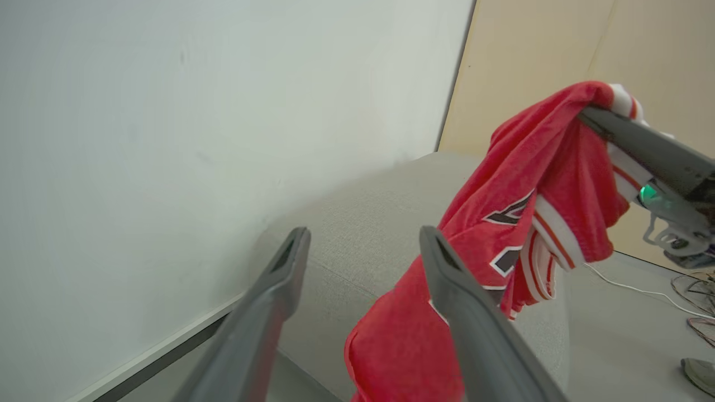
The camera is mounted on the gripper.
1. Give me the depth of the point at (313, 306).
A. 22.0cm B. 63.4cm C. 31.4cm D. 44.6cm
D. 44.6cm
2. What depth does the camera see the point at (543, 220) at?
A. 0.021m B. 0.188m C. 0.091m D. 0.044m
B. 0.188m
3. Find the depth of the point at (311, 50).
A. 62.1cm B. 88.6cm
A. 62.1cm
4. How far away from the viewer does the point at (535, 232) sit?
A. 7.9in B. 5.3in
A. 7.9in
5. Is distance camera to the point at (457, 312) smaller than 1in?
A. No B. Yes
A. No
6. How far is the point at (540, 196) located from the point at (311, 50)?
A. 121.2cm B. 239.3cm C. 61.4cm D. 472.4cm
C. 61.4cm
